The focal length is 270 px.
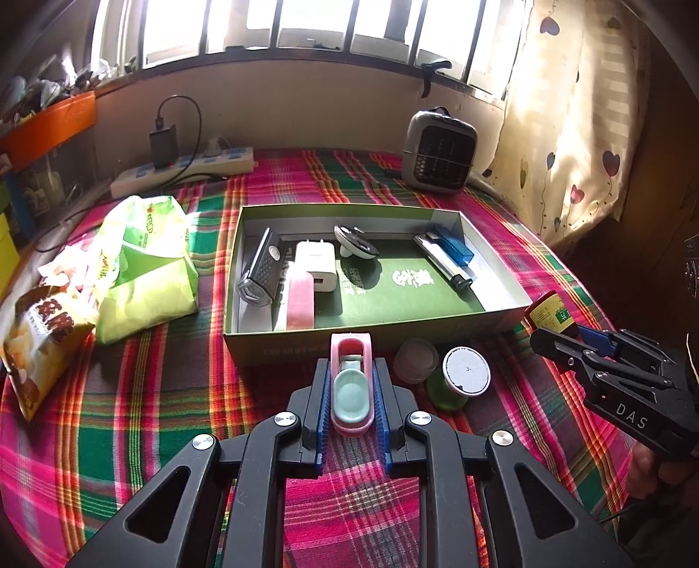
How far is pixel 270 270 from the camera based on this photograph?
19.5 cm

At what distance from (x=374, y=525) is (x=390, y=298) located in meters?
0.169

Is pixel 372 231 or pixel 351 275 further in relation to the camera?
pixel 372 231

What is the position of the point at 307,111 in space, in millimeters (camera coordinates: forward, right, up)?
(431, -80, 364)

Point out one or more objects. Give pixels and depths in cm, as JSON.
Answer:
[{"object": "pink clip", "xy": [350, 385], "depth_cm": 10.3}, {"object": "green box", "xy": [385, 338], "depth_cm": 16.6}, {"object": "power strip", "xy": [204, 165], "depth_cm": 33.4}]

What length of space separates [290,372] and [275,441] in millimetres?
100

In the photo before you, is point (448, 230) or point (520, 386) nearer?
point (520, 386)

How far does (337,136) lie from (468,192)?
0.287 meters

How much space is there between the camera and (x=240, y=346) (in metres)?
0.143

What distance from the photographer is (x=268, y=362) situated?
0.532 feet

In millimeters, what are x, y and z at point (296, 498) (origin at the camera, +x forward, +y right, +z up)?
(112, -27, -107)

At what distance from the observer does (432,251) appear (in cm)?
26.2

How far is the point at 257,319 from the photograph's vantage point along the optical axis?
7.35 inches

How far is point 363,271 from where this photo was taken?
0.785 feet

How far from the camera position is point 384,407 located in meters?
0.086

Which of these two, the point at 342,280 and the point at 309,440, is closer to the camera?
the point at 309,440

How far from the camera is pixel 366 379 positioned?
0.105m

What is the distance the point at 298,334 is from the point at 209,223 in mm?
200
